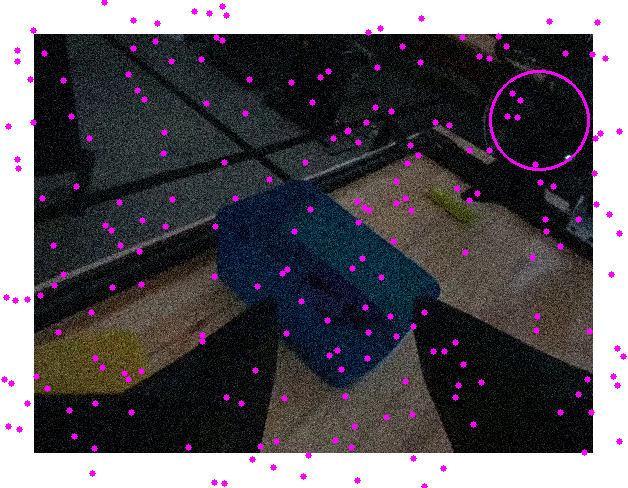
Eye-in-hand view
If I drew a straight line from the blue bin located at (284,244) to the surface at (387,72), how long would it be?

Roughly 151.7in

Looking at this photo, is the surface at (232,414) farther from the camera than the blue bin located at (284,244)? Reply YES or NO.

NO

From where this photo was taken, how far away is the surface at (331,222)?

Roughly 15.8in

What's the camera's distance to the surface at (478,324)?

Roughly 3.3in

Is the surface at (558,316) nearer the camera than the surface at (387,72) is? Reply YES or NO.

YES

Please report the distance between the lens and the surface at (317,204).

Roughly 15.8in

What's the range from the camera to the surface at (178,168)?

Roughly 72.7in

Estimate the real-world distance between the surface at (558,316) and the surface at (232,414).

Roughly 20.8in

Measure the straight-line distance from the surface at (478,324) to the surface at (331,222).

Roughly 12.5in

